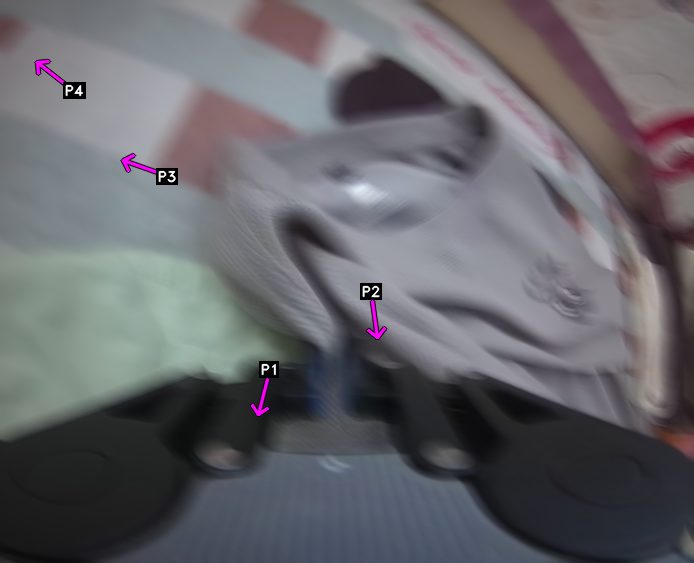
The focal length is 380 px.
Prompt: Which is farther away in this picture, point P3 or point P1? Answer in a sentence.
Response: Of point P3 and point P1, the more remote from the camera is point P3.

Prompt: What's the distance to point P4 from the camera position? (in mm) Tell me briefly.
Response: The depth at point P4 is 132 mm.

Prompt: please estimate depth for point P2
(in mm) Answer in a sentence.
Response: The distance from the camera to point P2 comes out to 153 mm.

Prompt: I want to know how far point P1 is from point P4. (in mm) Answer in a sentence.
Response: The real-world distance between point P1 and point P4 is approximately 219 mm.

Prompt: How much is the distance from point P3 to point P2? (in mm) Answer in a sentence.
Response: The distance of point P3 from point P2 is about 146 mm.

